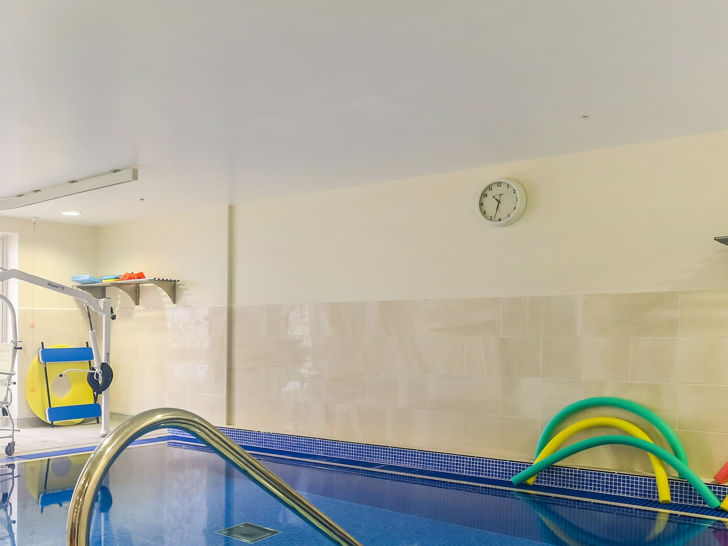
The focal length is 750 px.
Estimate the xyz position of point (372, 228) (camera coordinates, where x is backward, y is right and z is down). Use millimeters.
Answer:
(-6947, 38, -378)

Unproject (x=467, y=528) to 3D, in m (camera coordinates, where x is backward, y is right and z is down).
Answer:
(-4.67, 0.62, 1.58)

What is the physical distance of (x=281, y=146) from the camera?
5.43 m

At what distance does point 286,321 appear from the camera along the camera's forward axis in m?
7.42

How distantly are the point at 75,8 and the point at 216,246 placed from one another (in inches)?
201

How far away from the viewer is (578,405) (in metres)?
5.72

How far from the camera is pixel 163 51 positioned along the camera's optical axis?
137 inches

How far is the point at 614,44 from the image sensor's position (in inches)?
149

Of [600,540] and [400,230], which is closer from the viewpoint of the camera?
[600,540]

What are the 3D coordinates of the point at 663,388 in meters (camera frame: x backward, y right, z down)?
(-5.59, 1.99, 0.82)

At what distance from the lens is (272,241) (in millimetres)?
7597

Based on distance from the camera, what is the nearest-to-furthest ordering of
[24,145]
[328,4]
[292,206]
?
1. [328,4]
2. [24,145]
3. [292,206]

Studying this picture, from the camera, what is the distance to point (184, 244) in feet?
27.0

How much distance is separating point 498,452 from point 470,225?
1844 mm

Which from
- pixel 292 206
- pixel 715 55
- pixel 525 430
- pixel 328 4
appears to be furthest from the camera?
pixel 292 206

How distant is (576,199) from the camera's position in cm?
601

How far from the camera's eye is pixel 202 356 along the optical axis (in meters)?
7.94

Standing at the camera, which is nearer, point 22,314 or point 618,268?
point 618,268

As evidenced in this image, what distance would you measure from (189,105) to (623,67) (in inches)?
88.4

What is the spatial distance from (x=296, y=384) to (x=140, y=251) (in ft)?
9.15

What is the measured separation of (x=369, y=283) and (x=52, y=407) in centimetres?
397

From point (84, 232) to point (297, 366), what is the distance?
11.8ft

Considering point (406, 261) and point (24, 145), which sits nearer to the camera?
point (24, 145)
